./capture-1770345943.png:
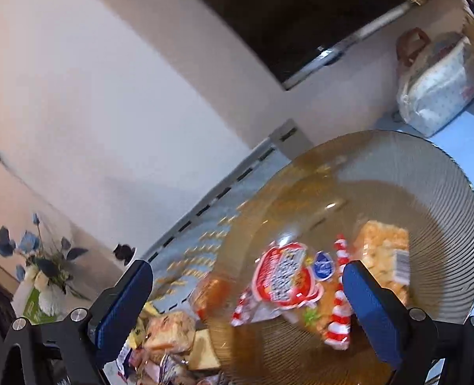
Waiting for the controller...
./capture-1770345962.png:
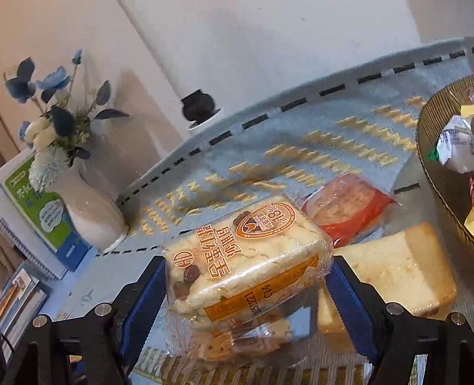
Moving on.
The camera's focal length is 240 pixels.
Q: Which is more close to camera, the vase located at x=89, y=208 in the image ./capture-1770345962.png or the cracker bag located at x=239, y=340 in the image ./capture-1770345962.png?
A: The cracker bag.
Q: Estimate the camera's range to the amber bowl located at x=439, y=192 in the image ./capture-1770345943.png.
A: 15.4 cm.
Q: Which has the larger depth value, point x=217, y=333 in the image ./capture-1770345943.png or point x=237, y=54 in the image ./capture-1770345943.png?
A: Point x=237, y=54 in the image ./capture-1770345943.png.
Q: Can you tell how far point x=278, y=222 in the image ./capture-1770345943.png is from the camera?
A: 28.2 cm.
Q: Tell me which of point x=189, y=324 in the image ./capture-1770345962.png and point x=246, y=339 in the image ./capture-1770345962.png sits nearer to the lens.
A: Point x=189, y=324 in the image ./capture-1770345962.png.
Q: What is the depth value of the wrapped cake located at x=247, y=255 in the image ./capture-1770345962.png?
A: 10.3 cm.
